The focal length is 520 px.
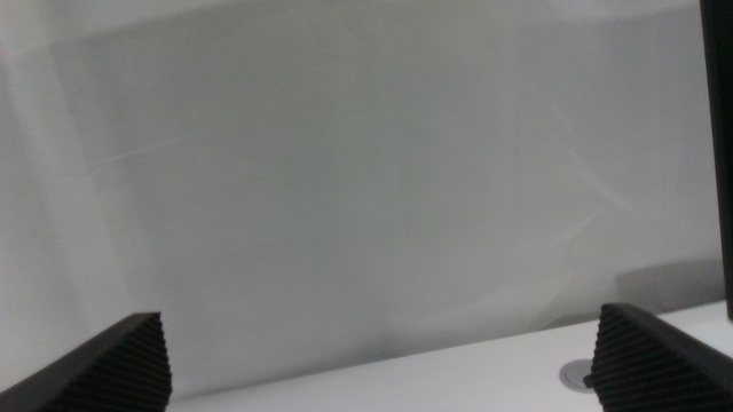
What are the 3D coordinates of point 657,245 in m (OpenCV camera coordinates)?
(0.392, 0.048, 0.682)

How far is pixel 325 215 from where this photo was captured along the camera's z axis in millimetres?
607

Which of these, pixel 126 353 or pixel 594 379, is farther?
pixel 594 379

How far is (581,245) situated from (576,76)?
0.699ft

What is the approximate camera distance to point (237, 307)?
0.625 metres

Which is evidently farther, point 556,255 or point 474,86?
point 556,255

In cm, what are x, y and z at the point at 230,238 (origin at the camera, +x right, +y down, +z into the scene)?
(-14.8, 3.5, 60.1)

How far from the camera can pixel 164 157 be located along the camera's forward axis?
568mm

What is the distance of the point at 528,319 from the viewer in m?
0.683

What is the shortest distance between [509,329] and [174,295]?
1.392ft

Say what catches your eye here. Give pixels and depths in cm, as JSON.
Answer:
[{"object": "small round fitting", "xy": [581, 374], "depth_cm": 55.7}]

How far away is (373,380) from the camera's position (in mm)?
610

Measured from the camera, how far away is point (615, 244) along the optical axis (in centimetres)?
67.2

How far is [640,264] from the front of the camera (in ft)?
2.247

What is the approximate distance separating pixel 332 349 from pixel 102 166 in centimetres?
34.5

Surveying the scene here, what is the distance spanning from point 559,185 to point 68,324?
0.610 meters

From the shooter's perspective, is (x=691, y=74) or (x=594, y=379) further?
(x=691, y=74)

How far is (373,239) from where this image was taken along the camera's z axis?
0.623 metres
